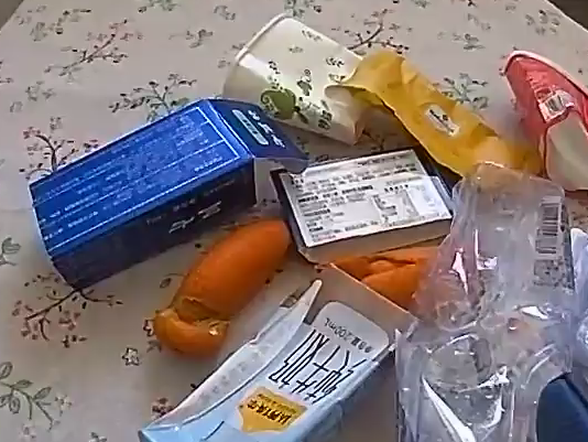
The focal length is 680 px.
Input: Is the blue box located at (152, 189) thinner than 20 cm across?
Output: Yes
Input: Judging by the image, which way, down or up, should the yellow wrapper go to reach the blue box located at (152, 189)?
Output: Down
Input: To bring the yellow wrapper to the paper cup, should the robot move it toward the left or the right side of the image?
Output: Left
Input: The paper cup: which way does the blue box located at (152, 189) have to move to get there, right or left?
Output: Right
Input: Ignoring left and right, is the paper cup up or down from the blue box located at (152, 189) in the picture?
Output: Up
